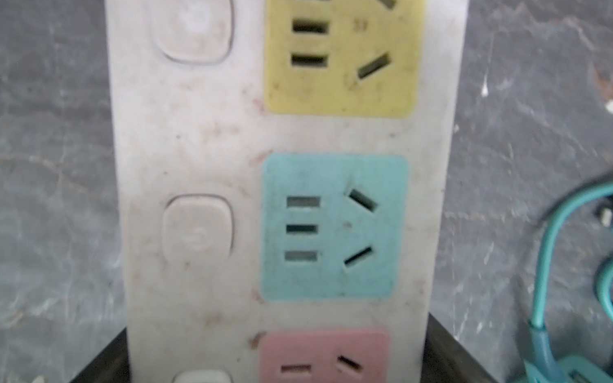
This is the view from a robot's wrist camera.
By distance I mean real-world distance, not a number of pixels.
Query: Distance from pixel [2, 225] to pixel [78, 130]?
Result: Around 0.040 metres
Query: Distance of pixel [2, 225] from the lens?
Result: Around 0.083 metres
Query: Can you tell me whether pixel [591, 294] or pixel [210, 216] is closer to the camera?
Result: Pixel [210, 216]
Query: What's the depth of pixel [78, 130] in this frame?
Result: Around 0.080 metres
Query: How far from the camera would you say pixel [163, 167] is?
Result: Around 0.058 metres
Query: Report the depth value at pixel [59, 28].
Result: Around 0.071 metres
Query: What distance is pixel [201, 367] from the camera at?
Result: Around 0.069 metres
